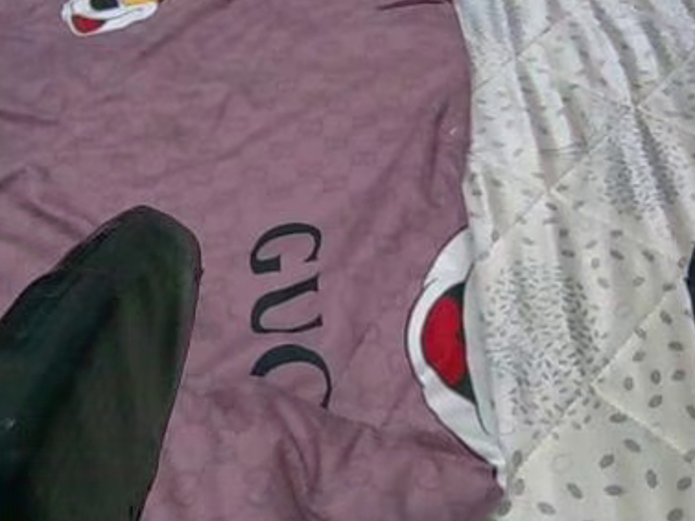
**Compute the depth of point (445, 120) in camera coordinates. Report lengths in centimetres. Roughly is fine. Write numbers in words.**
forty-nine centimetres

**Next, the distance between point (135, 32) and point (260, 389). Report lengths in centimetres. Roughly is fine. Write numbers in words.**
thirty-six centimetres

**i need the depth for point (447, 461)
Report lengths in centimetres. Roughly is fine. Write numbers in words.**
thirty-five centimetres

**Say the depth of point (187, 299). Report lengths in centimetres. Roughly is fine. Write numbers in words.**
ten centimetres

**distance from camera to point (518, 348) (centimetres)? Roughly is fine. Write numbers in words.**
forty-one centimetres

